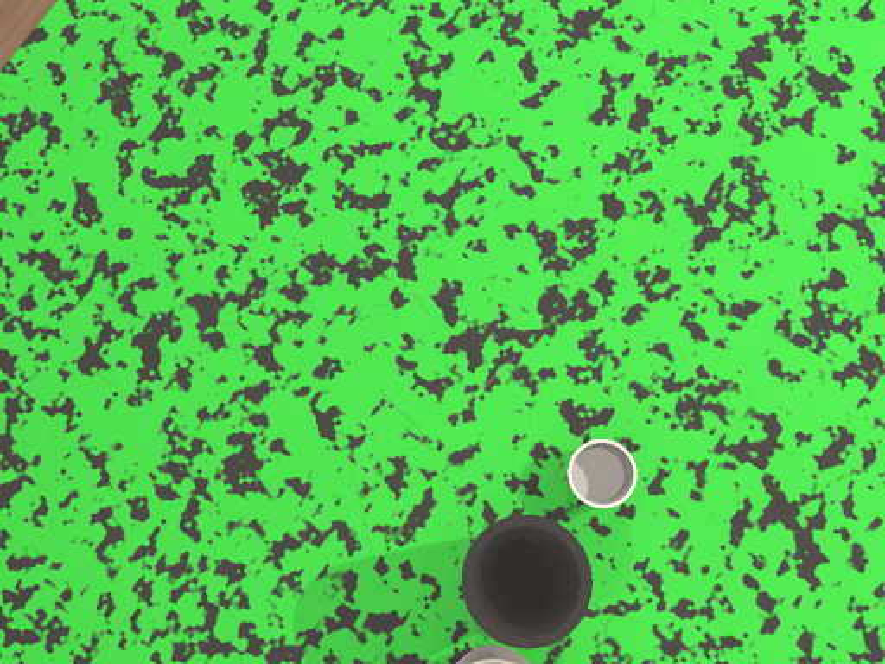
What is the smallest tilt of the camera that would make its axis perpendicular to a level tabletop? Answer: Roughly 10°.
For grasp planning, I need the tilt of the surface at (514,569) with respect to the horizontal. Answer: Roughly 0°.
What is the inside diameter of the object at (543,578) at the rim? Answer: Roughly 1.6 inches.
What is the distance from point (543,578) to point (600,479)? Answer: Roughly 2.0 inches.
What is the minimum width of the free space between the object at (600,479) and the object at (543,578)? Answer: Roughly 0.8 inches.
